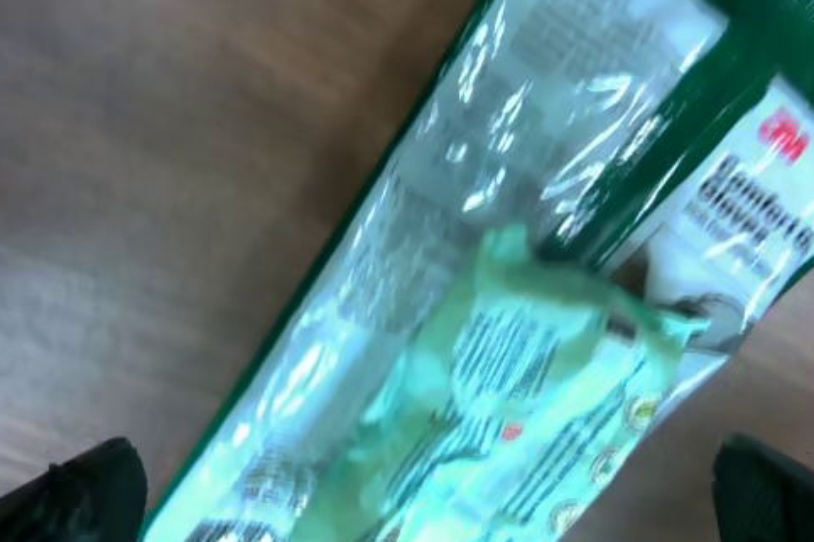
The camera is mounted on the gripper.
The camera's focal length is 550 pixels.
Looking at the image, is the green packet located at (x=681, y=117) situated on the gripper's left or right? Easy: right.
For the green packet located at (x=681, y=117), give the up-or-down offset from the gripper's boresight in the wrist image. Should be 46 mm up.
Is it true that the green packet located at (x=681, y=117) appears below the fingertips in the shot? No.
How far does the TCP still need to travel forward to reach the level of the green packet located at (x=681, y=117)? 75 mm more.
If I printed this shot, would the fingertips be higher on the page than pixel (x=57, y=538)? Yes.
